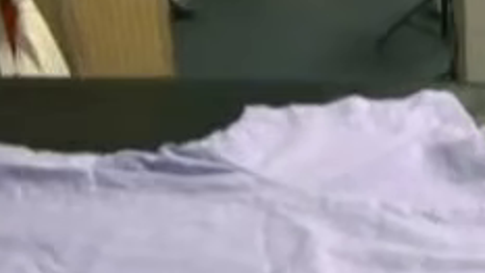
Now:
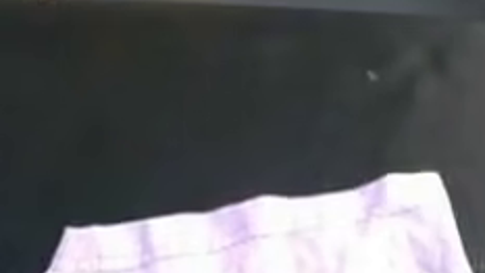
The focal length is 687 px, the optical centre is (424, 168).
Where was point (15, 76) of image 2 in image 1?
[55, 112]
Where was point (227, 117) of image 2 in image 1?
[210, 125]
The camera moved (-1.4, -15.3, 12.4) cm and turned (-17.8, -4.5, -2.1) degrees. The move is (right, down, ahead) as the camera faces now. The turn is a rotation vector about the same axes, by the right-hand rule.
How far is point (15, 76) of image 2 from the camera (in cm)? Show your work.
Match in image 1: (55, 112)
Lens distortion: small
Without the rotation = (55, 112) rotated by (17.8, 4.5, 2.1) degrees = (103, -123)
Disparity in y = -123 - 76 = -199 px
Pixels from centre = -123 - 168 = -291 px
Depth = (focal length × move down - pixels from centre × move ahead) / disparity = (687 × (-15.3) - (-291) × 12.4) / (-199) = (-10511.1 - (-3608.4)) / (-199) = -6902.7 / (-199) = 34.7 cm
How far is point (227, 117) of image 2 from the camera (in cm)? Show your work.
Match in image 1: (210, 125)
Lens distortion: small
Without the rotation = (210, 125) rotated by (17.8, 4.5, 2.1) degrees = (261, -105)
Disparity in y = -105 - 117 = -222 px
Pixels from centre = -105 - 168 = -273 px
Depth = (focal length × move down - pixels from centre × move ahead) / disparity = (687 × (-15.3) - (-273) × 12.4) / (-222) = (-10511.1 - (-3385.2)) / (-222) = -7125.9 / (-222) = 32.1 cm
